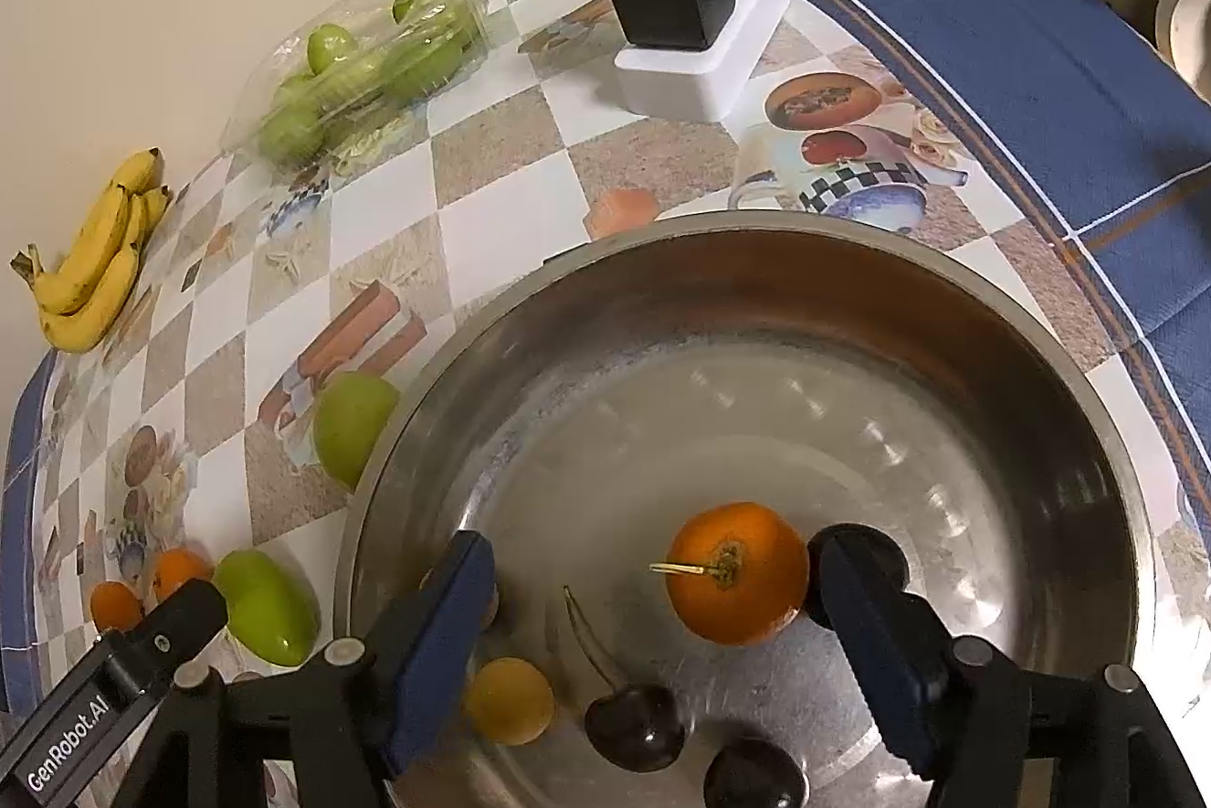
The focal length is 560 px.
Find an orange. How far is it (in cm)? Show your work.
Position in the image: (744, 585)
Opposite edges: (671, 602), (804, 545)
Span in the image = sqrt((804 - 671)**2 + (602 - 545)**2) = 145 px
Real span ~ 3.5 cm
Depth = focal length * real span / span in the image = 560 * 3.5 / 145 = 13.5 cm
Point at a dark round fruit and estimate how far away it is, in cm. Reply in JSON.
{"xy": [754, 782], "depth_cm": 11.5}
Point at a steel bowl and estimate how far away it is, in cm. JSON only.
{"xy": [820, 370], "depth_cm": 16.8}
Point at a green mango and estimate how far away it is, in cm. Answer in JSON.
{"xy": [272, 618], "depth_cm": 15.5}
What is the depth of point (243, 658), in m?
0.182
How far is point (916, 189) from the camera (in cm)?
18.5
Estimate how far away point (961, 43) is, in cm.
20.9
